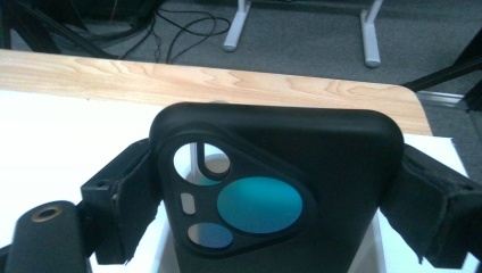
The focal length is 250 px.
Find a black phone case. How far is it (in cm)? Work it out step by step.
Location: (284, 188)
Edge pixels: (161, 188), (388, 188)
Size in pixels = 388 - 161 = 227 px
Actual size: about 7.4 cm
Distance = focal length * actual size / size in pixels = 250 * 7.4 / 227 = 8.1 cm
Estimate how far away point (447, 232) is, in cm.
6.3
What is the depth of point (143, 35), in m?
1.449
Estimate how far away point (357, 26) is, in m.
1.457
